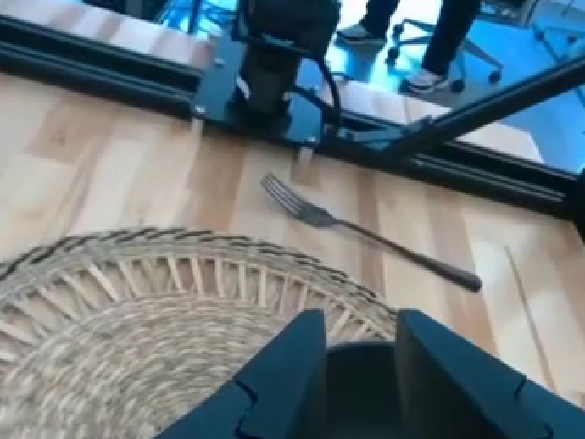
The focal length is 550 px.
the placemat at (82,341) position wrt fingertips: left: 15.0 cm, down: 11.3 cm, forward: 19.2 cm
